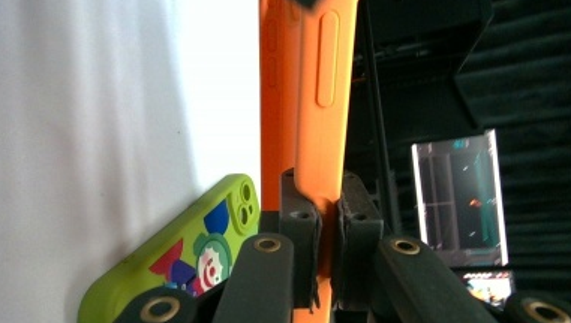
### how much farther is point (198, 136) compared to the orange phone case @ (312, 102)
~0.136 m

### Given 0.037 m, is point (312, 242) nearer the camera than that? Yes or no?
no

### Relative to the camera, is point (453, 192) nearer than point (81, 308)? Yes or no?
no

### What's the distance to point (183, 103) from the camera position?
~0.202 m

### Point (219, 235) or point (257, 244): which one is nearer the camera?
point (257, 244)

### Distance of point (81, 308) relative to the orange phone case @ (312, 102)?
~0.116 m

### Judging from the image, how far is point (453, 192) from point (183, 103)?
~1.256 m

